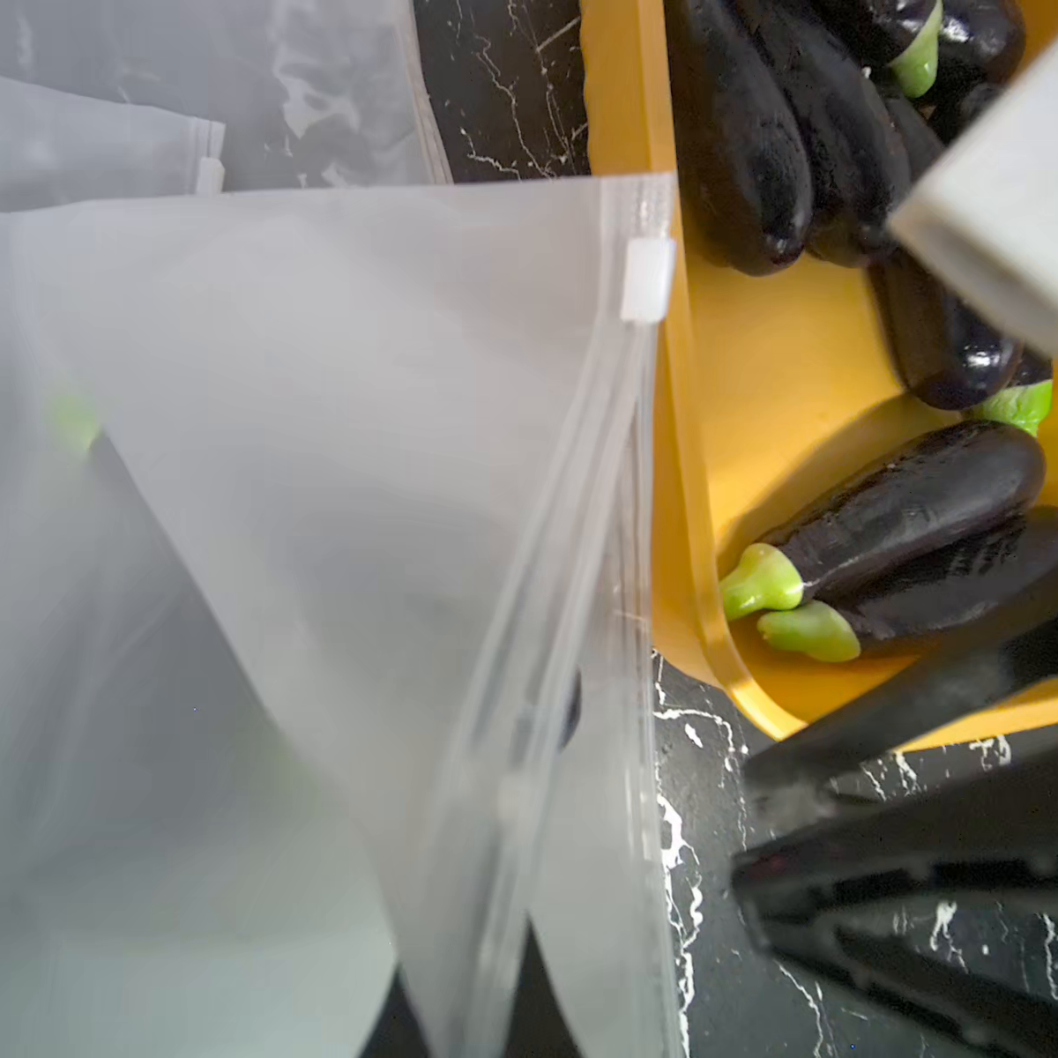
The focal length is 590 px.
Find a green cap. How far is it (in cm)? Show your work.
Position in the image: (810, 629)
Opposite edges: (763, 615), (858, 642)
Span in the image = √((858 - 763)² + (642 - 615)²) = 99 px
True span ≈ 3.6 cm
Distance from the camera = focal length × true span / span in the image = 590 × 3.6 / 99 = 21.5 cm
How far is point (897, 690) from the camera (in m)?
0.11
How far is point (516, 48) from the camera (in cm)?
24.0
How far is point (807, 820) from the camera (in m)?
0.12
